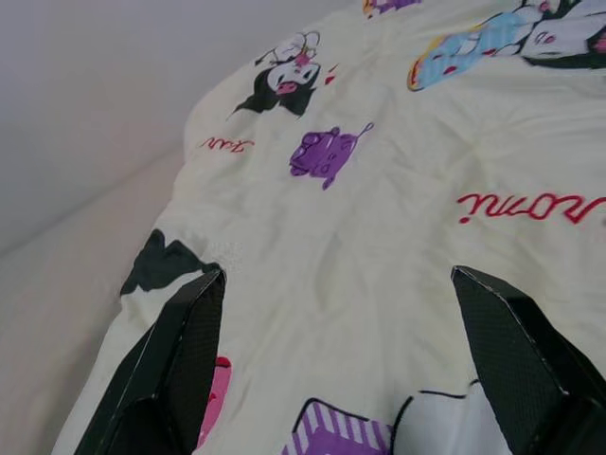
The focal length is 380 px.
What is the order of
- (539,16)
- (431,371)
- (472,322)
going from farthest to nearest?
(539,16)
(431,371)
(472,322)

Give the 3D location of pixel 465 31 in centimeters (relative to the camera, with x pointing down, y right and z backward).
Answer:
(-22.9, 19.5, -45.9)

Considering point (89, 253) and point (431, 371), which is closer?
point (431, 371)

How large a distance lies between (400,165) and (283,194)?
0.140 m

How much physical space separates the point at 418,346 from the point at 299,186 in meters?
0.262

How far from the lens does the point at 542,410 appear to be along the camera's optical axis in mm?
70

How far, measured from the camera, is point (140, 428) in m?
0.065

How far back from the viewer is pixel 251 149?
565 mm

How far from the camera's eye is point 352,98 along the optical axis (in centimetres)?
50.4

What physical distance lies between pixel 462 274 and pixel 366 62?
0.505 meters

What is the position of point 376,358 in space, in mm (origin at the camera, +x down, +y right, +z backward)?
(81, 43, -226)

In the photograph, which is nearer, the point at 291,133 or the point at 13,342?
the point at 291,133

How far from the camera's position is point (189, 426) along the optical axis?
7.6 cm

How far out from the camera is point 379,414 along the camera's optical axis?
7.88 inches

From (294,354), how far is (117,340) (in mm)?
199

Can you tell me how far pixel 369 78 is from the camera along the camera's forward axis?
0.513 meters

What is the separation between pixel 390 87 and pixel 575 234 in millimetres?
306

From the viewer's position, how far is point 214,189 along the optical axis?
0.534 metres

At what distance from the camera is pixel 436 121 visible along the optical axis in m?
0.382

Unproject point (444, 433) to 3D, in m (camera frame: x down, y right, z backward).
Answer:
(0.099, 0.066, -0.178)

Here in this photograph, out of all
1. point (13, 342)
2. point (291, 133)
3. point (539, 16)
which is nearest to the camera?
point (539, 16)

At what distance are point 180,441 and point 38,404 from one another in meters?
0.610

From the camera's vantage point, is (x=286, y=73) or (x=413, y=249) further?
(x=286, y=73)
